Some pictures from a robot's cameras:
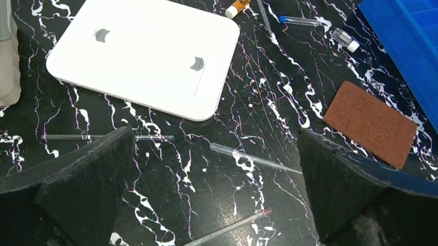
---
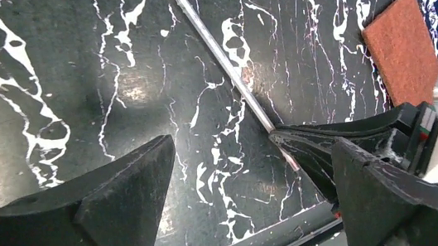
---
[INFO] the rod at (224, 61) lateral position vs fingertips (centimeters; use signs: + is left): 2.5
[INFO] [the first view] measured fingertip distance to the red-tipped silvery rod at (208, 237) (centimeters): 30.2
